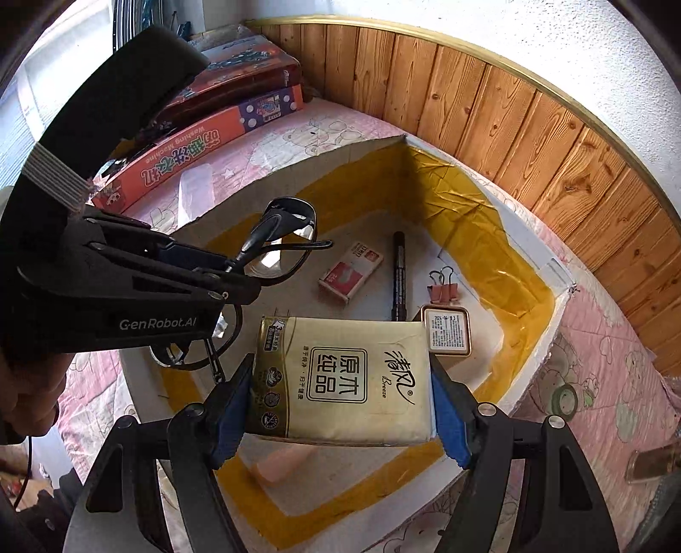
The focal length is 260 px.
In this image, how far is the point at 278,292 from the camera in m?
0.25

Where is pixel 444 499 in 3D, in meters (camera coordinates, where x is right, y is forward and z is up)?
(0.099, 0.170, -0.199)

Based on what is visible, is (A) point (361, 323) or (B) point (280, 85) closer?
(A) point (361, 323)

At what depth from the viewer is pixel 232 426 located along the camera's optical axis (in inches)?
2.98

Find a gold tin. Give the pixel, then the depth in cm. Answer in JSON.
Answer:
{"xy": [447, 332], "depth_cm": 20.0}

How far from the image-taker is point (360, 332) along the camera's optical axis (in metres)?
0.11

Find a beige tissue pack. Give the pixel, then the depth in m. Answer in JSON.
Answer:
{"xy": [345, 379], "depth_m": 0.096}

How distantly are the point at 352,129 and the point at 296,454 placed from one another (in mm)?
484

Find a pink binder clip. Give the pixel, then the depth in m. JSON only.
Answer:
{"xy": [445, 289], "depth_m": 0.261}

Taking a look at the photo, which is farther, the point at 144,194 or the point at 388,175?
the point at 144,194

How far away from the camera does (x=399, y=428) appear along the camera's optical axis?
8.6cm

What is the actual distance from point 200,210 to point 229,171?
4.06 inches

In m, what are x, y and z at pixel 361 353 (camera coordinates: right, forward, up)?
(0.009, 0.102, -0.026)

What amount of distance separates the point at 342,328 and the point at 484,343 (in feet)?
0.68

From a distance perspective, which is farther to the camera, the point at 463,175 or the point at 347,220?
the point at 347,220

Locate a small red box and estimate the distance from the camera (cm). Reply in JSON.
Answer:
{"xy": [351, 272], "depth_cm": 25.6}

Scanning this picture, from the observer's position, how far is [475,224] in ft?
0.74

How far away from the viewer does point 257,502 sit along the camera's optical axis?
0.15 metres

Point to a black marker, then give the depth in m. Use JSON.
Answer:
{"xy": [398, 277], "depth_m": 0.260}

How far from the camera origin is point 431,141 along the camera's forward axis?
0.44 m

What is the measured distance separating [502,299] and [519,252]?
2.32 inches

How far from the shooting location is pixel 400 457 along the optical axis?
0.18 metres
